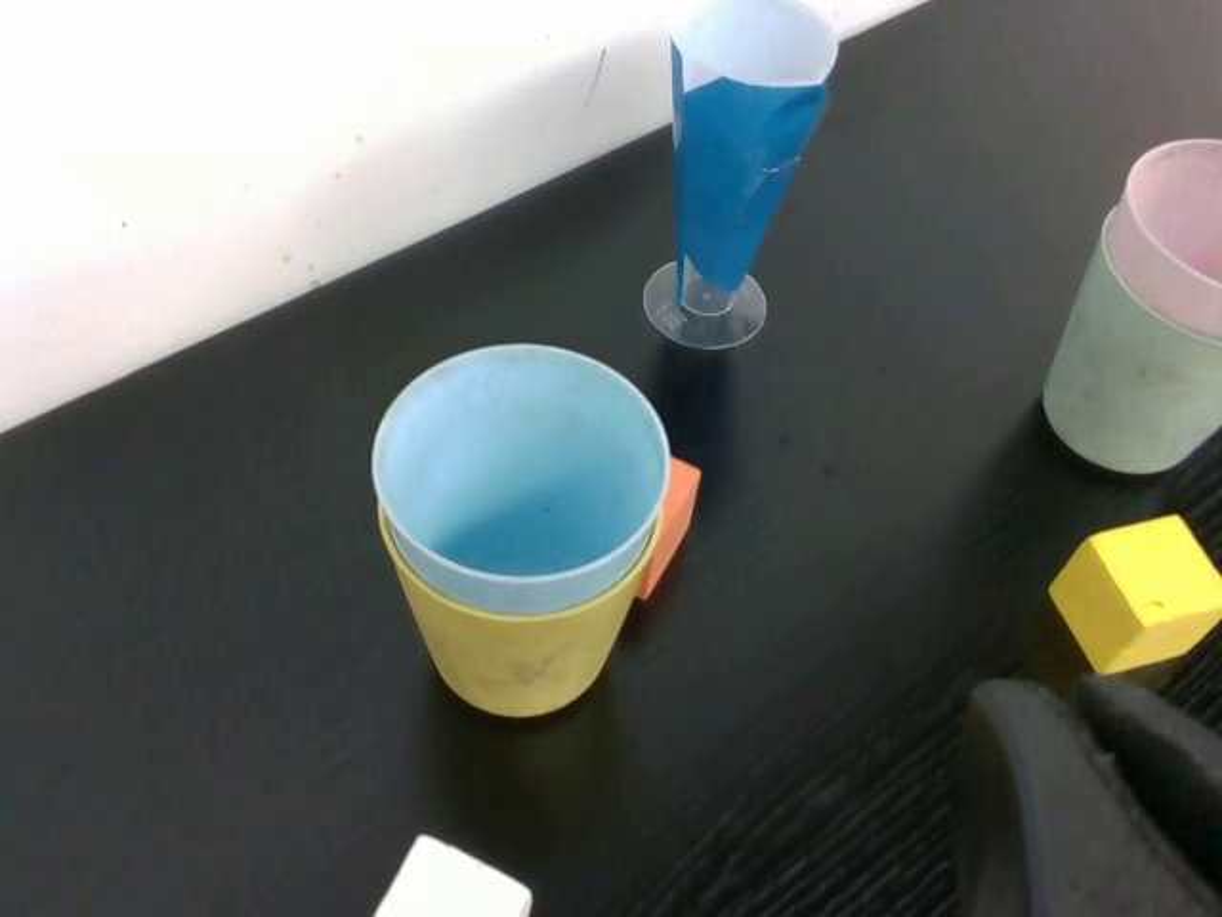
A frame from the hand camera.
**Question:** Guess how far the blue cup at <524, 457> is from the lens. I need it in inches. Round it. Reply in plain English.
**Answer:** The blue cup at <524, 457> appears at a camera distance of 13 in.

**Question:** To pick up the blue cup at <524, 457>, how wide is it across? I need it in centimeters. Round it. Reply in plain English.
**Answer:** A gripper closing on the blue cup at <524, 457> needs an opening of about 7 cm.

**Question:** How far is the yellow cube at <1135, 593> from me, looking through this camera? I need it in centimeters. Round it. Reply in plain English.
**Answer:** Relative to the camera, the yellow cube at <1135, 593> sits at a depth of 37 cm.

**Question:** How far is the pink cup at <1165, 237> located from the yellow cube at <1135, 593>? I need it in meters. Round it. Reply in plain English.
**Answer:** The vector from the pink cup at <1165, 237> to the yellow cube at <1135, 593> has a length of 0.13 m.

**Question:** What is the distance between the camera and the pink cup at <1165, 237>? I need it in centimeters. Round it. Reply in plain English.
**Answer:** The pink cup at <1165, 237> is at a depth of 41 cm.

